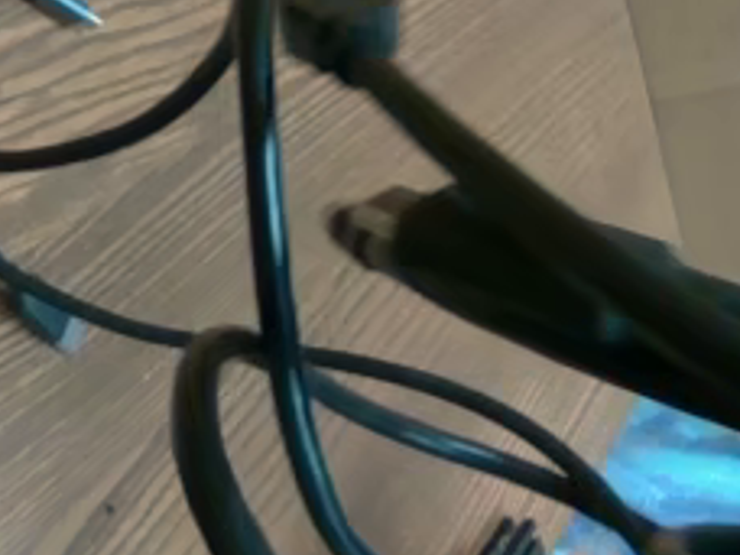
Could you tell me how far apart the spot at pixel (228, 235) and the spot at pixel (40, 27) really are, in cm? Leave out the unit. 12.4
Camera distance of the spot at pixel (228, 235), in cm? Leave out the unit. 45.9
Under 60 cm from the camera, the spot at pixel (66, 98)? yes
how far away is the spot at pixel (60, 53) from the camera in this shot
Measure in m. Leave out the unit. 0.387
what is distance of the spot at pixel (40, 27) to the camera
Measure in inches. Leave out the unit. 14.9
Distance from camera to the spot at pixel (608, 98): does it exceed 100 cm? no
